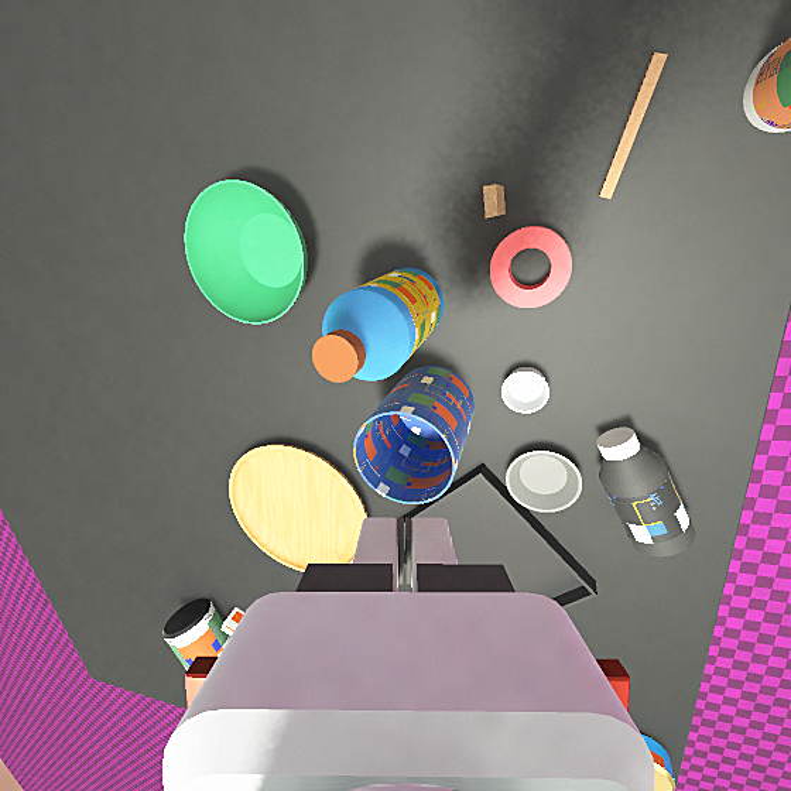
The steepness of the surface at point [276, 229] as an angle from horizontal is 0°.
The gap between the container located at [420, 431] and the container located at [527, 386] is 3.0 cm.
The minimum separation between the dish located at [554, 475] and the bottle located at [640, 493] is 1.6 cm.
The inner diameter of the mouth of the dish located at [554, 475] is 6.3 cm.
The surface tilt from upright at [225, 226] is 35°.
